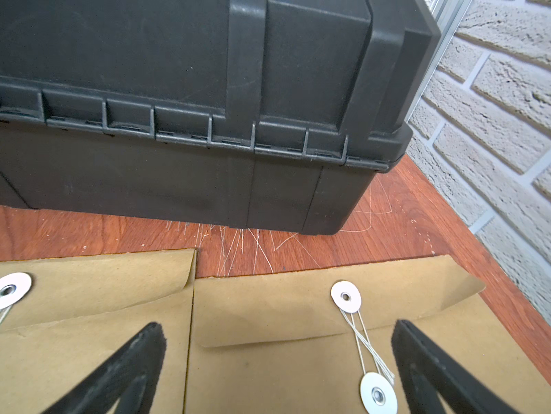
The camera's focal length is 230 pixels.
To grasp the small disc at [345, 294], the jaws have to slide right.
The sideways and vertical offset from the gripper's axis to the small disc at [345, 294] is 0.053 m right and 0.061 m down.
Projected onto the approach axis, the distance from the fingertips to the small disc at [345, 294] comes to 0.078 m.
